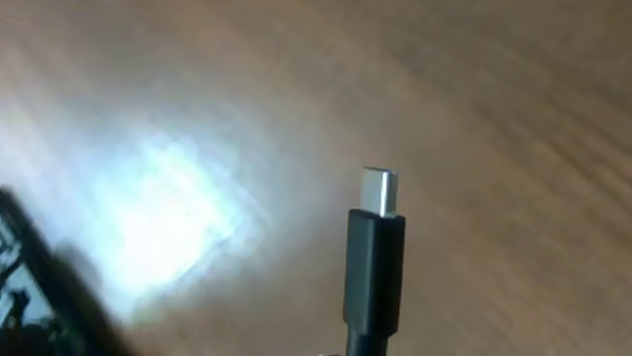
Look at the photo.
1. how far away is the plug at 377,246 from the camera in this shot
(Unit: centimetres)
Roughly 8 cm
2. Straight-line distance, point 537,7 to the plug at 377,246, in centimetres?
Roughly 26 cm
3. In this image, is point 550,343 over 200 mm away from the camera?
Yes
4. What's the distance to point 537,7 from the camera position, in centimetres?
Roughly 30 cm
